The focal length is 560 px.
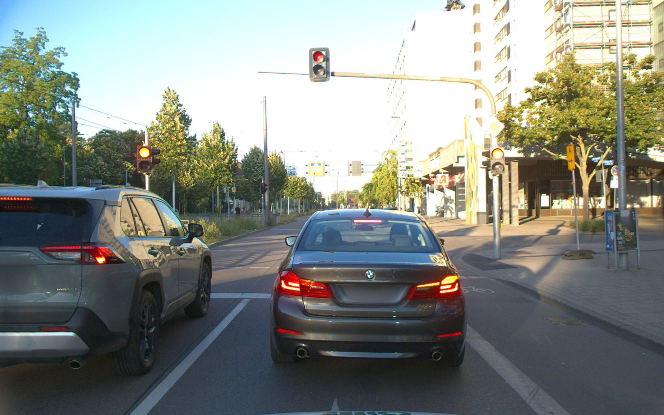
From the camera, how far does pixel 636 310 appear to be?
760cm

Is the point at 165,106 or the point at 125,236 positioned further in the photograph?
the point at 165,106

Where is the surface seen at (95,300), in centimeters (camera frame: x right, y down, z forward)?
(-185, 70, 428)

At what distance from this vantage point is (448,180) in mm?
55188

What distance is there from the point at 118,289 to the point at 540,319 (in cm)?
570

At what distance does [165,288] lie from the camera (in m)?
5.50

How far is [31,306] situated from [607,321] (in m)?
6.65

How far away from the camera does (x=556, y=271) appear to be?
12170 mm

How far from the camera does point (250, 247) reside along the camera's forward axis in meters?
20.1

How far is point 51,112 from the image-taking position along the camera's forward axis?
66626 millimetres

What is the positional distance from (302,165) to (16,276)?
234 feet

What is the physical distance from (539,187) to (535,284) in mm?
39986

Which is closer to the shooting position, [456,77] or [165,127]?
[456,77]

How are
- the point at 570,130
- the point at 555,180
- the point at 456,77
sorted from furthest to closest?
the point at 555,180 → the point at 570,130 → the point at 456,77

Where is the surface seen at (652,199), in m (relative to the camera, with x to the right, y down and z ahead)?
(26.80, -0.39, 47.46)

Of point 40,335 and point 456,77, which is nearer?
point 40,335

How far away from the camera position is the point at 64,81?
66.3 meters

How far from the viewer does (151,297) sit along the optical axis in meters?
5.11

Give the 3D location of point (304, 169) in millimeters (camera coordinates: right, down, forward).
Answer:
(-4448, -4403, 75221)

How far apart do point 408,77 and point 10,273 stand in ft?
45.5

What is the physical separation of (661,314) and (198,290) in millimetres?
6065

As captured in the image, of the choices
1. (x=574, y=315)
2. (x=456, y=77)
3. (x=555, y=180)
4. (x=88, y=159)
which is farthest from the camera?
(x=88, y=159)

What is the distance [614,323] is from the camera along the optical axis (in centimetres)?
710
